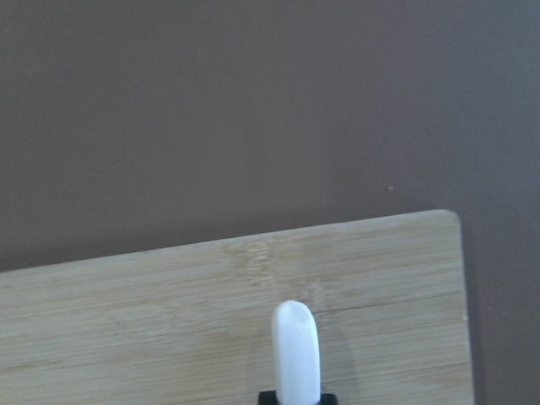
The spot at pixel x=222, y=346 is 16 mm above the table.
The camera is 179 mm above the table.
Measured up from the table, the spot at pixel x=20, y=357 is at 17 mm.
